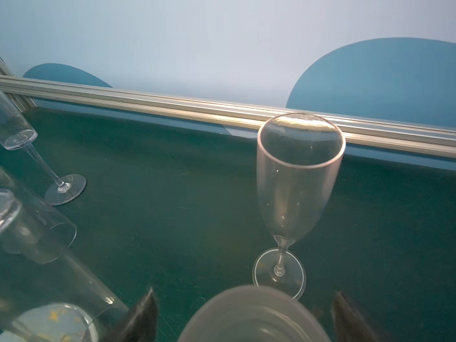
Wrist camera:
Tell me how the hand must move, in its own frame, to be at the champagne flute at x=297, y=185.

About 3.7 centimetres to the right, 2.4 centimetres up and 5.5 centimetres forward.

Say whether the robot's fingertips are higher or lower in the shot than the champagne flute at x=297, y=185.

The robot's fingertips are lower in the shot.

